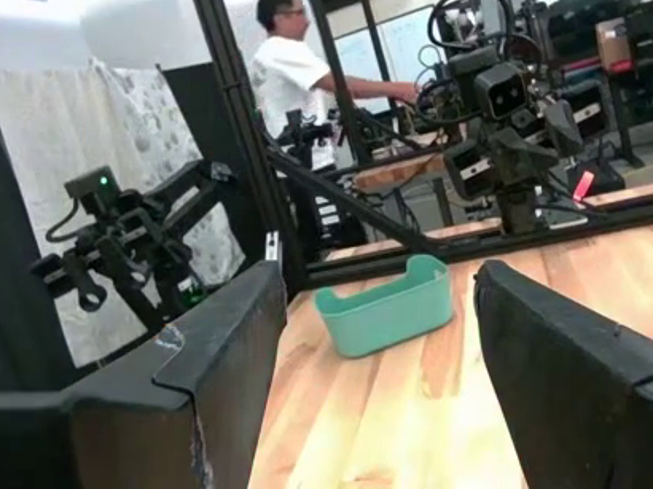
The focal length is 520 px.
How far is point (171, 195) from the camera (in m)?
0.883
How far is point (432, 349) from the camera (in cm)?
53.8
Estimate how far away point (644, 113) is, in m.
3.901
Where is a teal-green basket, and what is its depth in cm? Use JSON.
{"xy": [389, 314], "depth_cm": 55.9}
